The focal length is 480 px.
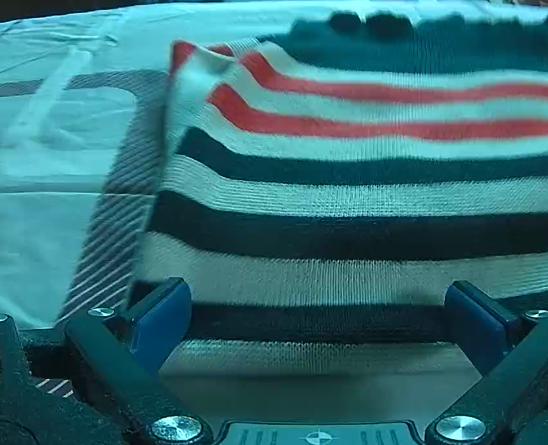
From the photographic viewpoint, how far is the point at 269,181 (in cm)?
17.6

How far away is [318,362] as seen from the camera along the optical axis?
0.144 m

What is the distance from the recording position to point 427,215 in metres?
0.162

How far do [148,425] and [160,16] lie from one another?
38.1 cm

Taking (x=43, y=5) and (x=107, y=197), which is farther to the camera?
(x=43, y=5)

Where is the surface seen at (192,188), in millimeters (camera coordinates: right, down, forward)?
(-29, -12, 169)

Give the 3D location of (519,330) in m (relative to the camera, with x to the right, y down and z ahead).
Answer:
(0.054, 0.025, 0.097)

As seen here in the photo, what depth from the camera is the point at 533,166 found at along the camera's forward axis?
0.176 metres

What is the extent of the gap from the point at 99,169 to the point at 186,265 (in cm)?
10.7

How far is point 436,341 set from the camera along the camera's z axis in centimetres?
14.0

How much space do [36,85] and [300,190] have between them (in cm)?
23.5

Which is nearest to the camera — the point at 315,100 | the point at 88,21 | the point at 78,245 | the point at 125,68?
the point at 78,245

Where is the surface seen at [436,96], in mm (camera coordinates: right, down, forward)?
(82, -63, 228)

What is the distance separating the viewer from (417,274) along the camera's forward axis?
0.150m

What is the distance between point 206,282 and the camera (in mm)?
151

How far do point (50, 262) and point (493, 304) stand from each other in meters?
0.165

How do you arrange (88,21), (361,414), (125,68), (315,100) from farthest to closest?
1. (88,21)
2. (125,68)
3. (315,100)
4. (361,414)

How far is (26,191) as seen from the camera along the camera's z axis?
224 millimetres

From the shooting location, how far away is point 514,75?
241 millimetres

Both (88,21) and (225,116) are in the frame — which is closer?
(225,116)

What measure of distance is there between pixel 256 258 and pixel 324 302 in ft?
0.086

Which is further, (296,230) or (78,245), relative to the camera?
(78,245)

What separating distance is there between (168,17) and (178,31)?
0.037 m
